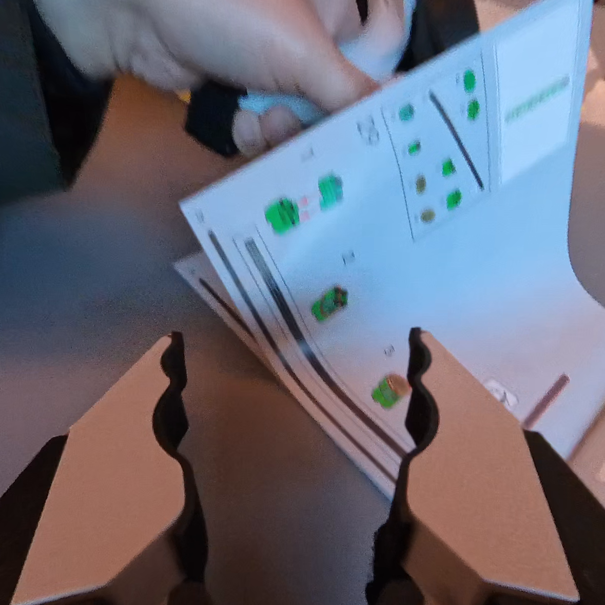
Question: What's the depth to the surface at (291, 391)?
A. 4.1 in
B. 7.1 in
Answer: B

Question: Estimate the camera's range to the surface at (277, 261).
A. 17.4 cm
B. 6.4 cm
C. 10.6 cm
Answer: A

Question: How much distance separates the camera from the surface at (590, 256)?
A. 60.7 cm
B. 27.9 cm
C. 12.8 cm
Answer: B

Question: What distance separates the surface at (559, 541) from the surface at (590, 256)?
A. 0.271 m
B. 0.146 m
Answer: A

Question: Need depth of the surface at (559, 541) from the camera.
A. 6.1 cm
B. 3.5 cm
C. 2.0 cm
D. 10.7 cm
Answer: A

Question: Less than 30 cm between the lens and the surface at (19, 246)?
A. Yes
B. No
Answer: A

